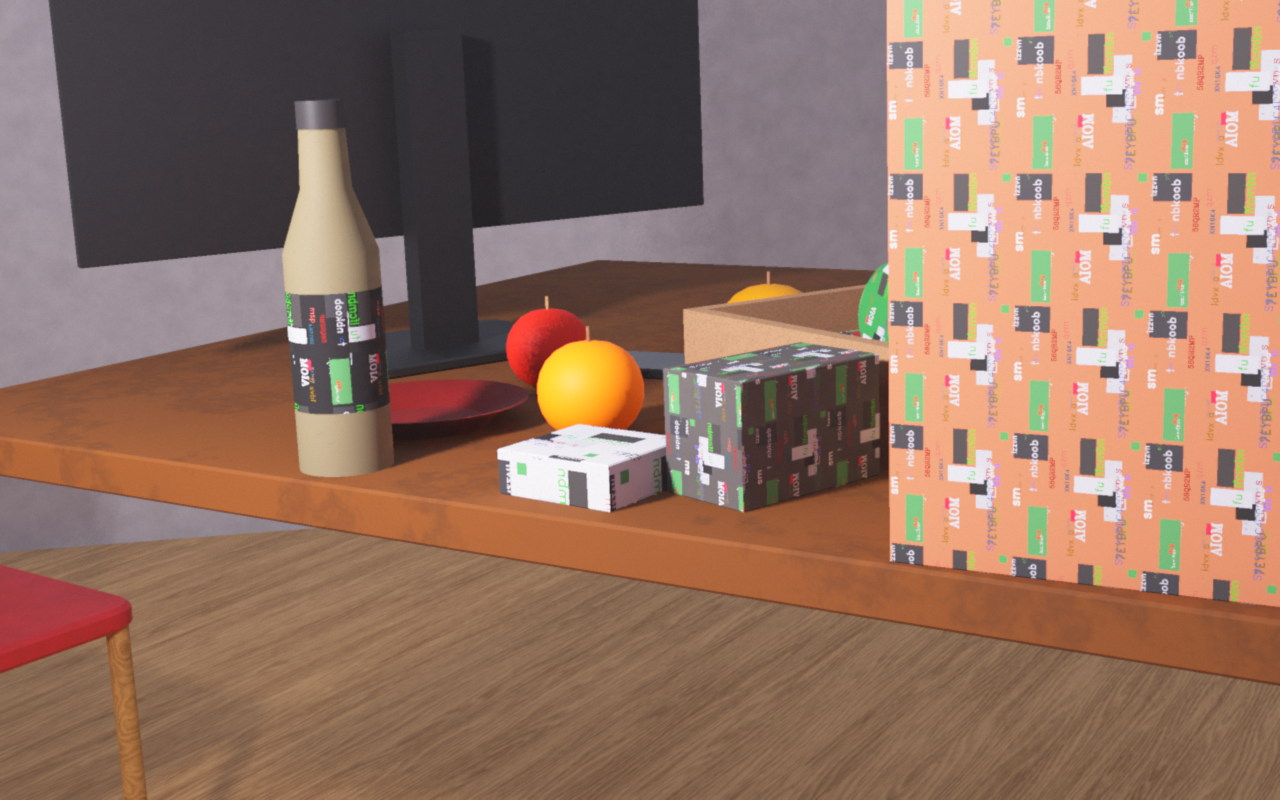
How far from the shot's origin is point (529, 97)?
1.450 m

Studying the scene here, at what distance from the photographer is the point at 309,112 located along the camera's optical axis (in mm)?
974

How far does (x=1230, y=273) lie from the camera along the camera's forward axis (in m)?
0.690

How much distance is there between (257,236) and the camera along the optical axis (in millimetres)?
1318

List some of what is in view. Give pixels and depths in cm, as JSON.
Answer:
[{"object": "bottle", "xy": [335, 309], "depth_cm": 98.4}, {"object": "plate", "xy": [448, 405], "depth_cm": 118.3}]

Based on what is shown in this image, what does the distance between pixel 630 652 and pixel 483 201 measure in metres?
1.724

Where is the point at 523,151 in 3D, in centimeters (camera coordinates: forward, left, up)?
(145.4, 10.5, 22.5)

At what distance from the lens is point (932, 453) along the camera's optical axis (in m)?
0.771

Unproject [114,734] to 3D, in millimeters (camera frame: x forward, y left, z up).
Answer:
(2738, 895, -570)

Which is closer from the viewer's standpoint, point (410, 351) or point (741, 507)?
point (741, 507)

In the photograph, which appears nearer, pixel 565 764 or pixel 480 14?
pixel 480 14

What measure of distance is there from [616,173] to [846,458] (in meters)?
0.646

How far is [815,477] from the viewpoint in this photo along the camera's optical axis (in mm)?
923

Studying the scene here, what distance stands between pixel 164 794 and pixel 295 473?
1.670m

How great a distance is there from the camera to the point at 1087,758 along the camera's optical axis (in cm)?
250.2

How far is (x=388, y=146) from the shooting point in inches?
54.14

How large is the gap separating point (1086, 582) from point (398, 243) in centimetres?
322.4

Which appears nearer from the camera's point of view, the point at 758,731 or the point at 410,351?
the point at 410,351
